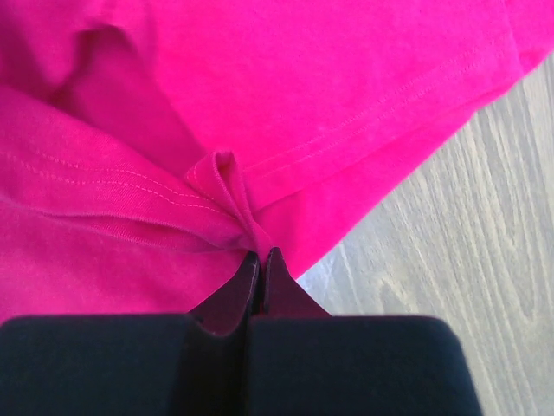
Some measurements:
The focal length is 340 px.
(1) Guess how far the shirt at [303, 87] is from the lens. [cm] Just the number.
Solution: 17.4
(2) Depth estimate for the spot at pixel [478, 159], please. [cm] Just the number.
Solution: 21.1
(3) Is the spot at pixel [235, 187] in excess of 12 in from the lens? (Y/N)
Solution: N.
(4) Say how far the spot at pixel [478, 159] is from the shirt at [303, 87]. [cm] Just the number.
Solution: 12.2
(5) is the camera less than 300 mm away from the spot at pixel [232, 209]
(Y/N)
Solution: Y.
